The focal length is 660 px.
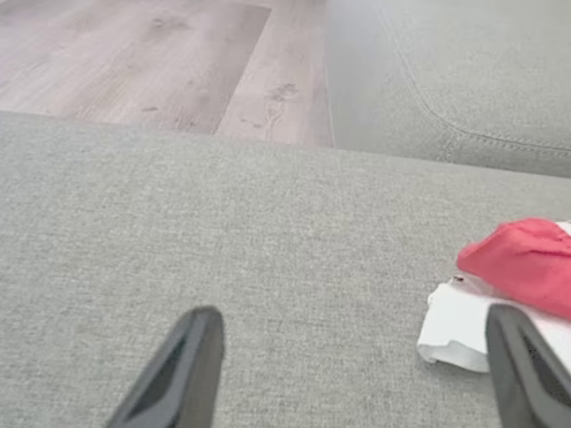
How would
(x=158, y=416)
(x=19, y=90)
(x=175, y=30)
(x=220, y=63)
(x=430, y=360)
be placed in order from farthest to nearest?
1. (x=175, y=30)
2. (x=220, y=63)
3. (x=19, y=90)
4. (x=430, y=360)
5. (x=158, y=416)

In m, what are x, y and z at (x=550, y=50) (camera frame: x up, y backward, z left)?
(0.186, -0.736, -0.300)

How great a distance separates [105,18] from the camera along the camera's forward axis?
196.6cm

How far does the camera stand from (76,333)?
22.9cm

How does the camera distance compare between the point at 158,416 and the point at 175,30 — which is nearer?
the point at 158,416

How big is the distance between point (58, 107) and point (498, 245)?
126.3 cm

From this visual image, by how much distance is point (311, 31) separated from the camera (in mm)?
2147

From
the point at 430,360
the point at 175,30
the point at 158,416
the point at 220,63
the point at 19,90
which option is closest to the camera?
the point at 158,416

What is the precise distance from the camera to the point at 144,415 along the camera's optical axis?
0.08 meters

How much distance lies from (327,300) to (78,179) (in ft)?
0.50

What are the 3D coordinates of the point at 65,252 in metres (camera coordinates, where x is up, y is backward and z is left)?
(-0.016, -0.274, 0.088)

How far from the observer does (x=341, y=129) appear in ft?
3.07

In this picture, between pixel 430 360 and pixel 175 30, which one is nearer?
pixel 430 360

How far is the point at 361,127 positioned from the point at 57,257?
0.57 m

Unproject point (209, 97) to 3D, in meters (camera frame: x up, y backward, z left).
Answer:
(0.257, -1.514, 0.165)

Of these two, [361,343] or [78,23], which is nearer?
[361,343]

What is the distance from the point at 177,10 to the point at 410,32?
147.6 cm

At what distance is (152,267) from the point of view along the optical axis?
0.27m

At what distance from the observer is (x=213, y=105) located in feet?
4.83

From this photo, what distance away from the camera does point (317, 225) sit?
308 mm

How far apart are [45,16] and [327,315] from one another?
1.88 m

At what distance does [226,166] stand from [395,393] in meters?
0.19

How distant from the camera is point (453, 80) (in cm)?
67.3
